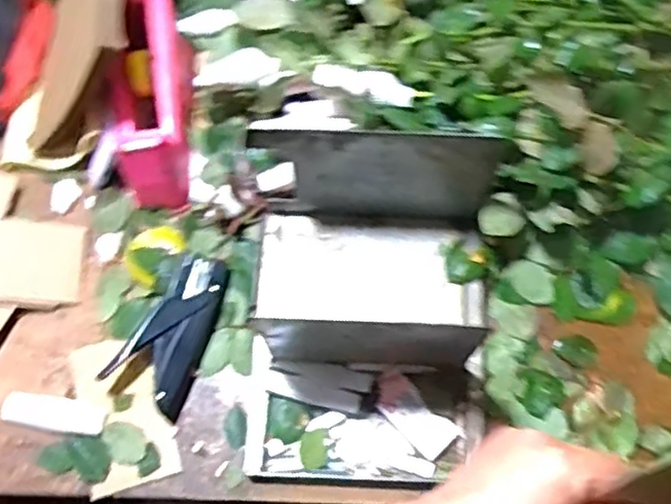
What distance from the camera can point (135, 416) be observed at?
66.9 cm

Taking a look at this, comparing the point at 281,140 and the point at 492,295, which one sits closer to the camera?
the point at 281,140

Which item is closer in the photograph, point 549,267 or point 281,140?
point 281,140

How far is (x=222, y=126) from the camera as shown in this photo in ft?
2.50

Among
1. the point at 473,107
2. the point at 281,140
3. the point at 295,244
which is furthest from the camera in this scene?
the point at 295,244

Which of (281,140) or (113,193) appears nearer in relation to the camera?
(281,140)

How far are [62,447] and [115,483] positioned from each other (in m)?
0.06

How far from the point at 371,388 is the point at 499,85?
310 millimetres

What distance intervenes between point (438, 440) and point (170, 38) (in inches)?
18.24

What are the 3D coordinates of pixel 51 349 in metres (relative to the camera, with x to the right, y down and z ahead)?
(-0.275, 0.094, 0.696)

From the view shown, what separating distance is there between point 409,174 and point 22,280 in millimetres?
548

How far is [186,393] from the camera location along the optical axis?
67.5 cm

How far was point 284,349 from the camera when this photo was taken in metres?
0.66

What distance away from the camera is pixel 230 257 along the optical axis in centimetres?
71.8

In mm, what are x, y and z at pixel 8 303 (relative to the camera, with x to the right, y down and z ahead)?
(-317, 50, 698)

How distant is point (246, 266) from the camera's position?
71.5 cm

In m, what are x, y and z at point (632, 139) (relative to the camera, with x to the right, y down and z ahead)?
(0.275, -0.104, 0.642)

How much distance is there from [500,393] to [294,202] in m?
0.27

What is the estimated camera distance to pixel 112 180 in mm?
749

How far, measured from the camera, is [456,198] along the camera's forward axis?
648 millimetres

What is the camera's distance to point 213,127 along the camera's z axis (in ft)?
2.50

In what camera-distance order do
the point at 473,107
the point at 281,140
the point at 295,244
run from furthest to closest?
the point at 295,244 → the point at 473,107 → the point at 281,140

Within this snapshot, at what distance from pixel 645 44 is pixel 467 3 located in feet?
0.62
